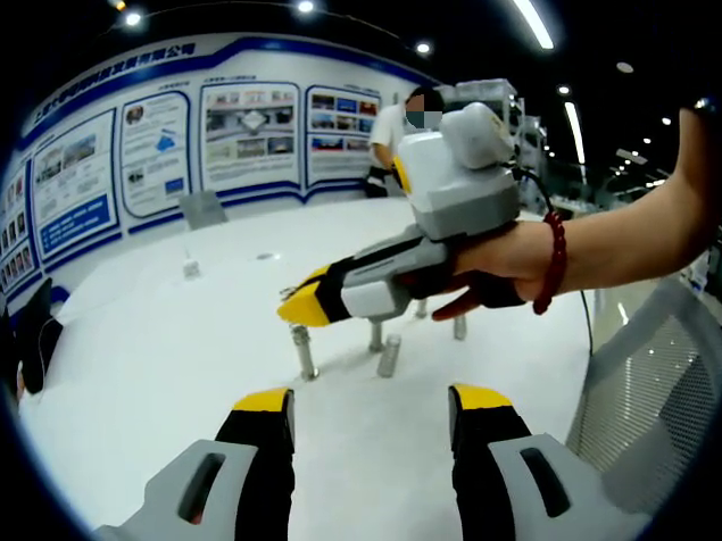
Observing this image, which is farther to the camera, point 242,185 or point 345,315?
point 242,185

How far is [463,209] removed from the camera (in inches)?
4.59

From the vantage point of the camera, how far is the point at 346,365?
0.769 ft

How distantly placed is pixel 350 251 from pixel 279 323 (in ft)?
0.927

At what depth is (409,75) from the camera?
249.2 cm

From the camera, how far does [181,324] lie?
281 mm

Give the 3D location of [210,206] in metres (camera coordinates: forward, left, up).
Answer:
(1.319, 0.982, 0.424)

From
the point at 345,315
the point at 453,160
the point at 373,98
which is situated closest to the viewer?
the point at 453,160

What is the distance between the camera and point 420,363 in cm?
23.4

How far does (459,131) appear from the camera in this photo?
100mm

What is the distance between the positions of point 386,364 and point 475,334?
0.127 m

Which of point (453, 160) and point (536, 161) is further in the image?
point (536, 161)

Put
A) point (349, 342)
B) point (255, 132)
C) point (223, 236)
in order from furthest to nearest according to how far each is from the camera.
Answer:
point (255, 132)
point (223, 236)
point (349, 342)

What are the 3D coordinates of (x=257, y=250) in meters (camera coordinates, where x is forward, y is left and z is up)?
(0.566, 0.260, 0.051)

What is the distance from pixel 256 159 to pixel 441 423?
2316 mm

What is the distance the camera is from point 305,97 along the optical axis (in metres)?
1.900

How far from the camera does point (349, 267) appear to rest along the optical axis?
19.7 cm

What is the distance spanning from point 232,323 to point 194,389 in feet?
0.398

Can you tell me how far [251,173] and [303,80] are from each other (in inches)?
43.09

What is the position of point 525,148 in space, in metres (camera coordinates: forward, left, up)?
(2.524, -2.337, 1.772)

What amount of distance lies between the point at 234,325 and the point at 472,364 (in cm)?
30.0

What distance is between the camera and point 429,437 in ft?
0.503

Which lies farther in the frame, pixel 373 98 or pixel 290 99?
pixel 373 98
